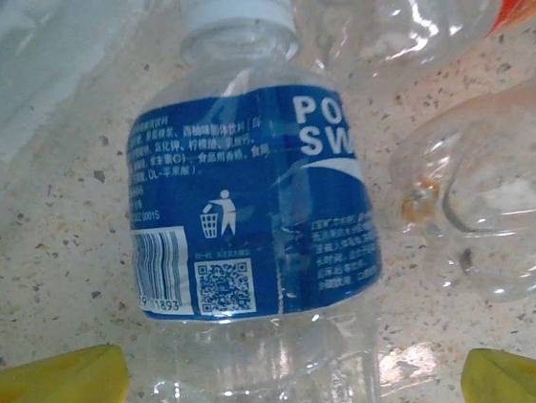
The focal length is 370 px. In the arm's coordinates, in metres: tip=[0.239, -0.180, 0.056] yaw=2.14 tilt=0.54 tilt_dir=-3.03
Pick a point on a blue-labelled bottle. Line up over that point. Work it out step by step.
Blue-labelled bottle: at (257, 249)
Going straight down, the gripper lands at: (262, 323)
Offset right in the image ≈ -0.012 m
Offset up in the image ≈ 0.030 m
Image right, in the arm's axes = (cos(yaw), sin(yaw)) = (cos(2.14), sin(2.14)) = (-0.539, 0.842)
Image up, in the arm's axes = (-sin(yaw), cos(yaw)) = (-0.842, -0.539)
Move = offset right × image right + offset up × image up = -0.012 × (-0.539, 0.842) + 0.030 × (-0.842, -0.539) = (-0.019, -0.026) m
New position = tip + move = (0.239, -0.180) + (-0.019, -0.026) = (0.220, -0.206) m
Length of the move = √((-0.019)² + (-0.026)²) = 0.032 m
Lined up to begin with (within 0.02 m)? 0.032 ≥ 0.02, so no
